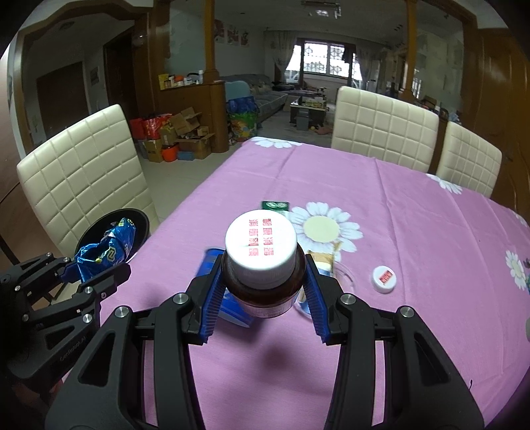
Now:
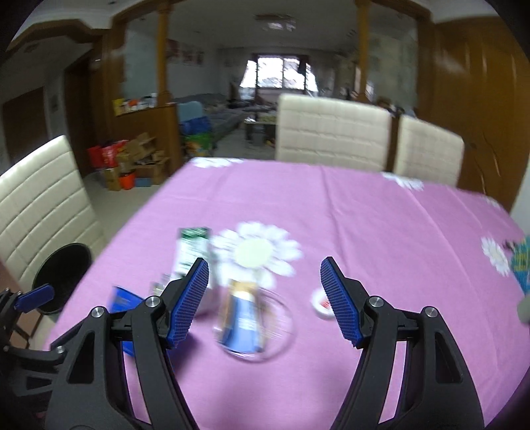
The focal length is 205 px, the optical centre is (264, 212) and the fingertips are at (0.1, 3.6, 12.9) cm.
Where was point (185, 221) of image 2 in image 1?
[254, 194]
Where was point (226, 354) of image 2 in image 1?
[299, 316]
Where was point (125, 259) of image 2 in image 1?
[193, 225]
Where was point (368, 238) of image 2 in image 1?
[414, 229]
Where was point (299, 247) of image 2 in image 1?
[359, 229]
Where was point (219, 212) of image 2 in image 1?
[287, 190]
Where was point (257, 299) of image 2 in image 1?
[331, 269]
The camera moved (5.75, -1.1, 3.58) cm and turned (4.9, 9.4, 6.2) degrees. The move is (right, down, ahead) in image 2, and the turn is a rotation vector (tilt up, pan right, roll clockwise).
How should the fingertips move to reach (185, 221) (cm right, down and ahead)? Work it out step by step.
Same point in image 1: (254, 194)
Lens distortion: too large to triangulate
Estimated depth: about 34.7 cm
Right of the camera: about -14.0 cm
Down from the camera: about 1.5 cm
Offset = (right, down, depth) - fingertips = (-14.0, 1.5, 34.7) - (0.1, 3.6, 12.9) = (-14.1, -2.1, 21.8) cm
Between the fingers? no
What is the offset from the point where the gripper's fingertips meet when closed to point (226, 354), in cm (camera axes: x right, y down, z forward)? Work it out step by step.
Same point in image 1: (299, 316)
Lens distortion: too large to triangulate
Estimated depth: about 16.8 cm
Right of the camera: about -3.9 cm
Down from the camera: about 14.4 cm
Offset = (right, down, depth) - fingertips = (-3.9, 14.4, 16.8) - (0.1, 3.6, 12.9) = (-4.0, 10.8, 3.9) cm
Between the fingers? no
